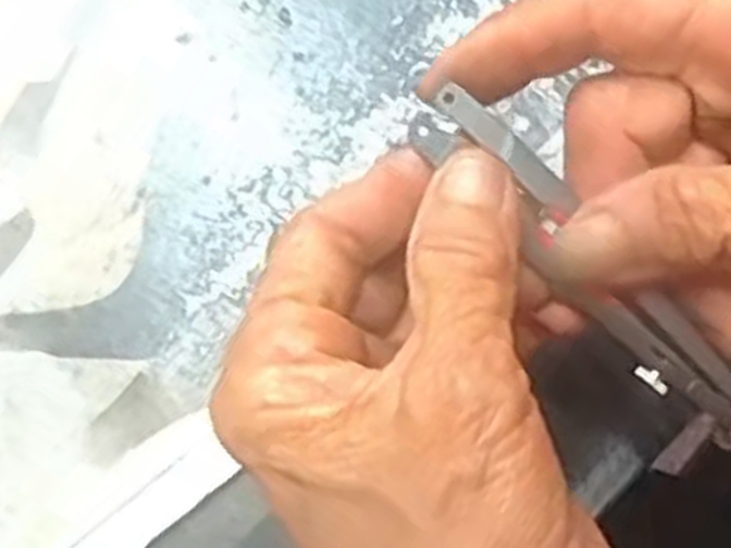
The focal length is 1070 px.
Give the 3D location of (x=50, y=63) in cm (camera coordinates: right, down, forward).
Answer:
(-9.2, -6.2, 32.3)

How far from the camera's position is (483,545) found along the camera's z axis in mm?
173

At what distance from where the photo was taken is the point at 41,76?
0.322m

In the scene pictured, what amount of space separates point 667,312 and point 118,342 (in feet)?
0.506

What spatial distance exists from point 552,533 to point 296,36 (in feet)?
0.622

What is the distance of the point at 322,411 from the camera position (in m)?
0.190

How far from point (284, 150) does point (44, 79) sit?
0.246 ft

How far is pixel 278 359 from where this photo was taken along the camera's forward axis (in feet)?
0.649

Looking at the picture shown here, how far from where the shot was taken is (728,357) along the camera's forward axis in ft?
0.726

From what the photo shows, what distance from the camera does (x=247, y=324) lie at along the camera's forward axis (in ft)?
0.674

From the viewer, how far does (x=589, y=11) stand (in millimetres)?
205

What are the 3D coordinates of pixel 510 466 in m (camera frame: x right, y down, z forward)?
(0.024, 0.032, 0.177)

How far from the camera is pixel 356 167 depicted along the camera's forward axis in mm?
309

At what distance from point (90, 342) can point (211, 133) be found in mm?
68

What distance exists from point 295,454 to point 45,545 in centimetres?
12.8

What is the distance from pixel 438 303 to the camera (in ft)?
0.629

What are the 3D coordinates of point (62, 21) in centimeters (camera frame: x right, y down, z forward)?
(-9.0, -7.6, 32.6)
